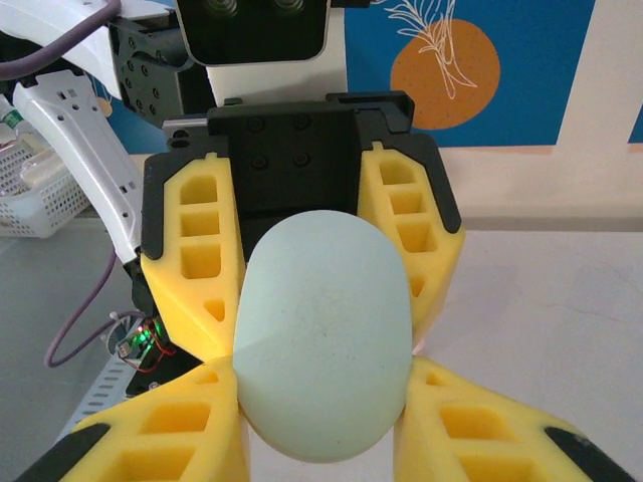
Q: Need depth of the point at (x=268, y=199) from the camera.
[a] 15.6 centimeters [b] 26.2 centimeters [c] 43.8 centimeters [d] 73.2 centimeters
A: a
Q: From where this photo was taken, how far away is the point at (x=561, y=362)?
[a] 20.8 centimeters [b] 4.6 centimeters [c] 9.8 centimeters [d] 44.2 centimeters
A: d
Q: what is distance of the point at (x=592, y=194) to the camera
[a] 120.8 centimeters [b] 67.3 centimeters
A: b
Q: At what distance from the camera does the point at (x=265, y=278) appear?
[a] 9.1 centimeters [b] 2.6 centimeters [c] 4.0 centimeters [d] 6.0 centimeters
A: a
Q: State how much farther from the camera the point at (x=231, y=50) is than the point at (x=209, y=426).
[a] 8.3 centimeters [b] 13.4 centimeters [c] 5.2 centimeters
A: c
